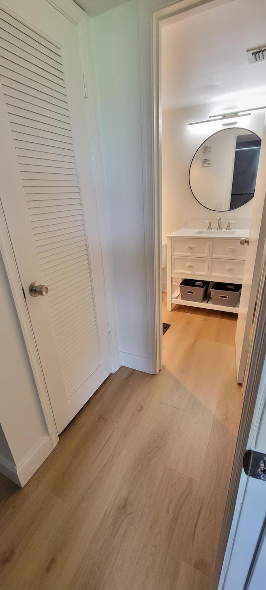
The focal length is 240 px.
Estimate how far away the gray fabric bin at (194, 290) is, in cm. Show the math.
Edges: (179, 287), (208, 287)
True size ~ 32.0 cm
Apparent size = 208 - 179 = 29 px
Distance = focal length * true size / apparent size = 240 * 32.0 / 29 = 264.8 cm
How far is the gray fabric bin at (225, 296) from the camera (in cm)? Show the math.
Edges: (210, 295), (240, 295)
True size ~ 30.6 cm
Apparent size = 240 - 210 = 30 px
Distance = focal length * true size / apparent size = 240 * 30.6 / 30 = 244.8 cm
